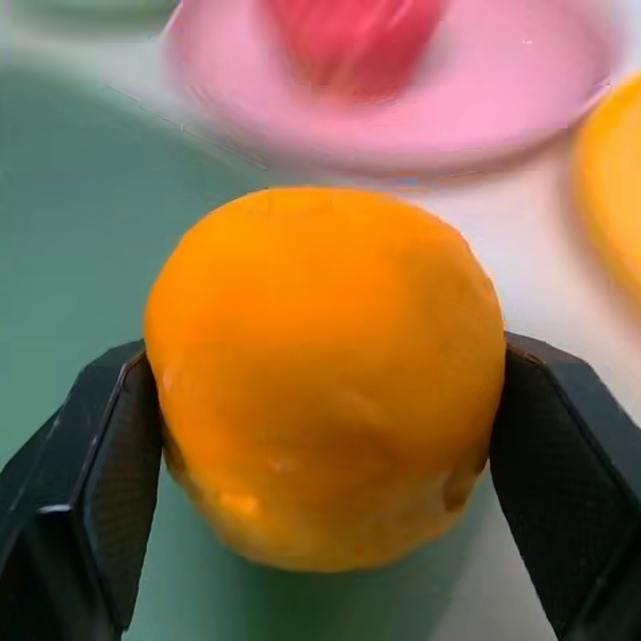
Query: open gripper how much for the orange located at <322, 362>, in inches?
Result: 2 inches
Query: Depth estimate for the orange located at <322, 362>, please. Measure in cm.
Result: 7 centimeters
